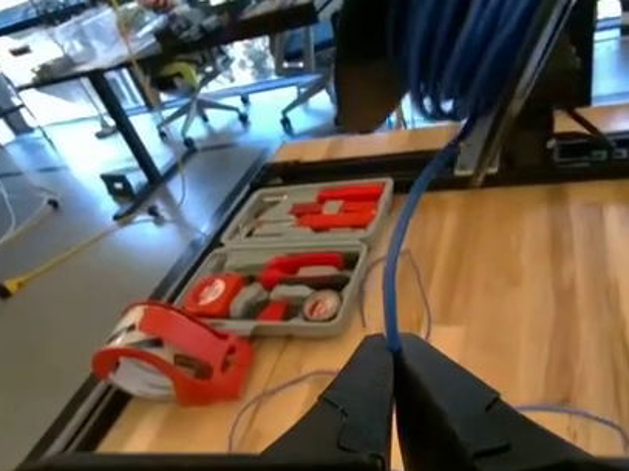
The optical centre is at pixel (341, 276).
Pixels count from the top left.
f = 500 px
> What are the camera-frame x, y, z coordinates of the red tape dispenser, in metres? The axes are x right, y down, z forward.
(-0.149, 0.070, 0.428)
